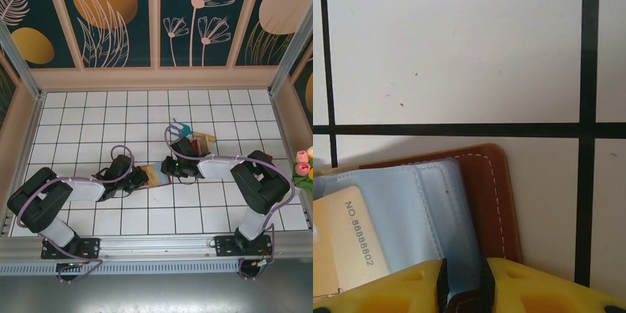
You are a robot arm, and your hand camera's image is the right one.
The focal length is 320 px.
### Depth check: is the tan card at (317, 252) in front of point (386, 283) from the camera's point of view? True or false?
false

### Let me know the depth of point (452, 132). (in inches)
4.0 in

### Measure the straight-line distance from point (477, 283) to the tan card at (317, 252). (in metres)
0.062 m

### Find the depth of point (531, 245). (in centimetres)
9.2 cm

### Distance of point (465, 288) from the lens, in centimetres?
9.4 cm

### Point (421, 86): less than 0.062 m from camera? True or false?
false

